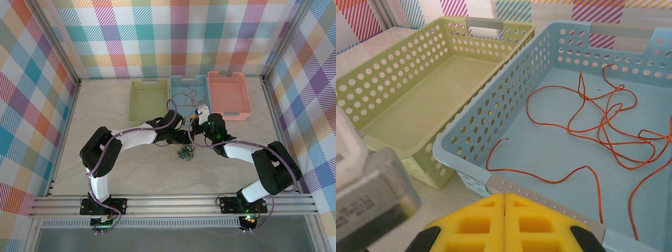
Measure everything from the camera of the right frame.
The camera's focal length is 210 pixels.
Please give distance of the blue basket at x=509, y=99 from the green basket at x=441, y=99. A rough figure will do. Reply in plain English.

A straight line from the blue basket at x=509, y=99 to the green basket at x=441, y=99 would be 14 centimetres long.

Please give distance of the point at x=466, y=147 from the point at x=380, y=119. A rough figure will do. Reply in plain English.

A straight line from the point at x=466, y=147 to the point at x=380, y=119 would be 21 centimetres long.

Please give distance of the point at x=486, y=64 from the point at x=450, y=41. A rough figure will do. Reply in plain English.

A straight line from the point at x=486, y=64 to the point at x=450, y=41 would be 10 centimetres long.

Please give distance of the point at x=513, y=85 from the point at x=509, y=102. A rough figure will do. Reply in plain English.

A straight line from the point at x=513, y=85 to the point at x=509, y=102 would be 2 centimetres long.

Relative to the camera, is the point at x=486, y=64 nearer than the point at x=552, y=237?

nope

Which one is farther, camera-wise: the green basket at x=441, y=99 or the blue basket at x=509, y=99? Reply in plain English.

Between the green basket at x=441, y=99 and the blue basket at x=509, y=99, the object deeper in the scene is the green basket.

